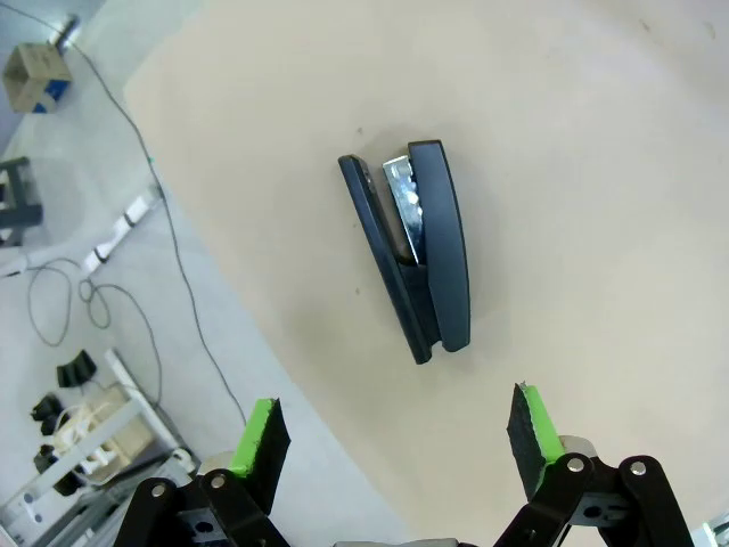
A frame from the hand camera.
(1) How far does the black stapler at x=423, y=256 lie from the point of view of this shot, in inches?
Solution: around 8.4 inches
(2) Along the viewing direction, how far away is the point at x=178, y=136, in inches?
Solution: around 9.8 inches
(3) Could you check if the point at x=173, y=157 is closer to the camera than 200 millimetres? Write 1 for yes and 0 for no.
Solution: 0
